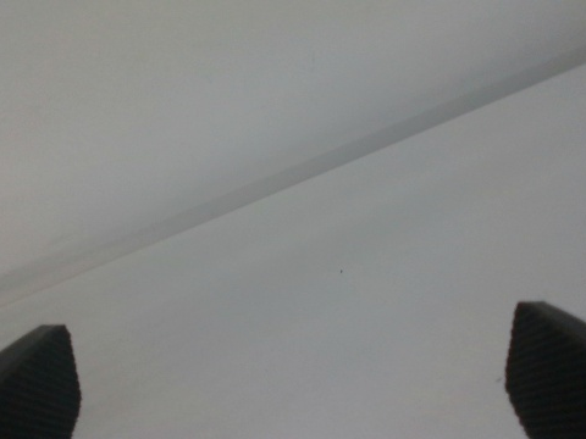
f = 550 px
nearer to lens (the surface at (275,301) / the surface at (181,216)):
The surface at (275,301)
nearer to lens (the surface at (142,296) / the surface at (97,20)):
The surface at (97,20)
nearer to lens (the surface at (171,368) / the surface at (181,150)):
The surface at (171,368)
camera depth of the surface at (170,304):
54.8 cm
spatial distance the surface at (275,301) to the surface at (181,216):
19.1 cm
